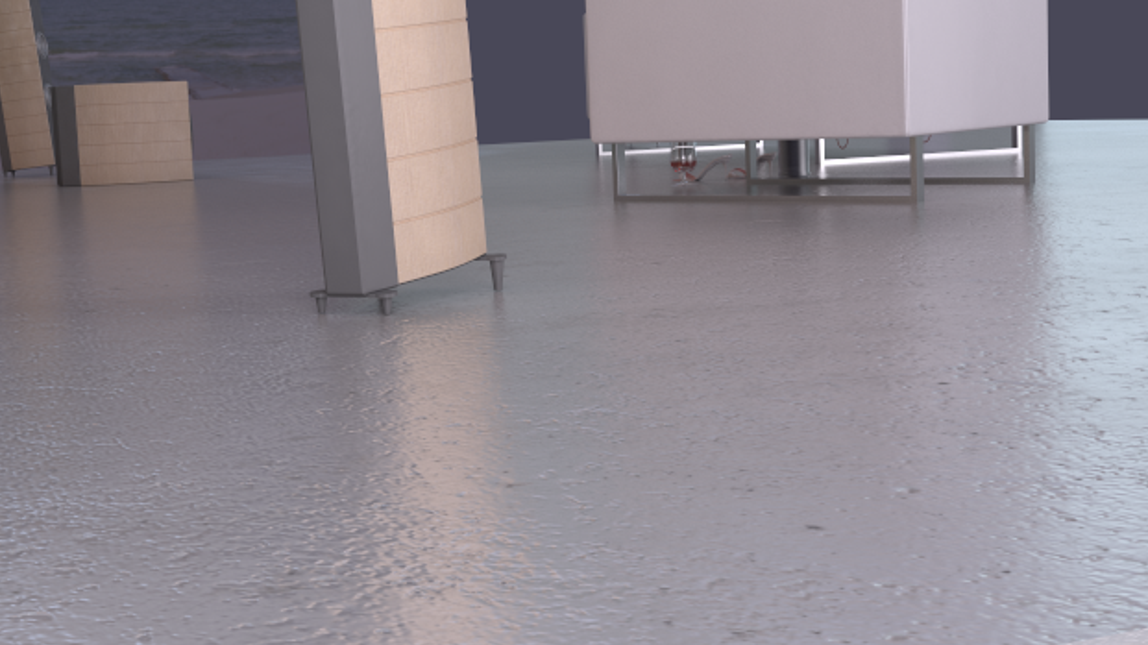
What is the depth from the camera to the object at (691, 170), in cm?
567.6
